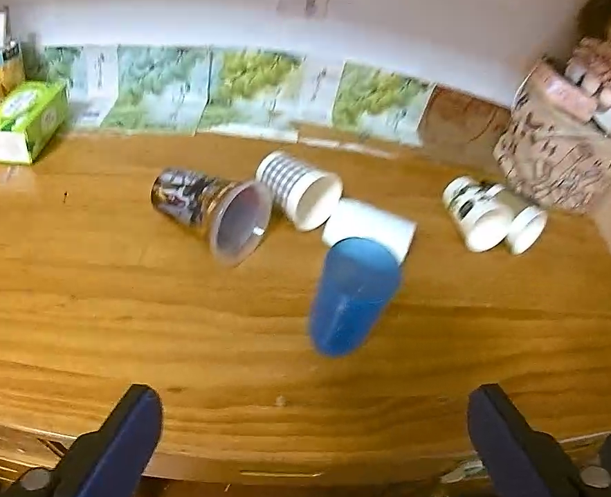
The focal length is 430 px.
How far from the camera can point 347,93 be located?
2.177ft

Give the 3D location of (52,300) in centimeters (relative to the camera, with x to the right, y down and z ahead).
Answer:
(-25.0, 4.7, 36.4)

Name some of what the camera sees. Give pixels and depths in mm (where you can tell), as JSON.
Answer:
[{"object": "clear printed cup", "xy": [213, 217]}, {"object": "blue cup", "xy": [353, 296], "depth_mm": 313}, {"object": "plain white cup", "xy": [369, 230]}, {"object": "striped white cup", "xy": [299, 189], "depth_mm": 449}, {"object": "wooden desk", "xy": [33, 310], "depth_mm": 351}]

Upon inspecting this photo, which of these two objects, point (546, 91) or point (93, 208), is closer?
point (93, 208)

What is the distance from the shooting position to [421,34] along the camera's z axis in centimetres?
58.4

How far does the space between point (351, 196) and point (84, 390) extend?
39.3 centimetres

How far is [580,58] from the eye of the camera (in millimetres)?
529

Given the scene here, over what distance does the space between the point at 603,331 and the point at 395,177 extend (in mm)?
376

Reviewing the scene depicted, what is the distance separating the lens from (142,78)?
617 millimetres

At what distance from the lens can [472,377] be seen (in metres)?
0.395

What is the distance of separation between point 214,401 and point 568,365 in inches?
15.85

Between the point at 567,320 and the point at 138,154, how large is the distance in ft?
2.009

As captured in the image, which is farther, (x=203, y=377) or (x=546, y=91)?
(x=546, y=91)

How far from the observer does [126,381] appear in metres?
0.328

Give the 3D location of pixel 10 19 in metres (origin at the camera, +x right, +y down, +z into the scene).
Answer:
(-0.479, -0.382, 0.496)

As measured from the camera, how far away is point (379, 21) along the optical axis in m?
0.571

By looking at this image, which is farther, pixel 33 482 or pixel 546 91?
pixel 546 91

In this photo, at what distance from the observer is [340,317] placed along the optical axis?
0.331 metres
